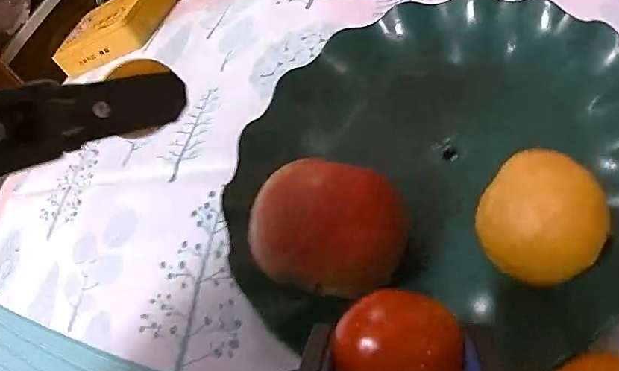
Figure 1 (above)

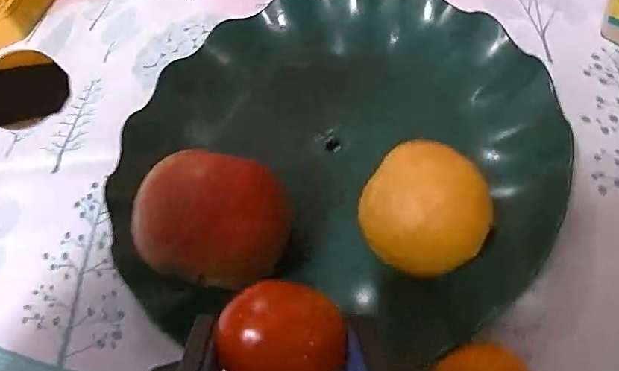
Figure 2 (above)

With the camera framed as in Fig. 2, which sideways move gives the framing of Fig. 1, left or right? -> left
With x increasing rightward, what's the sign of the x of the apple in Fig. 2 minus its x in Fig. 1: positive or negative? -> negative
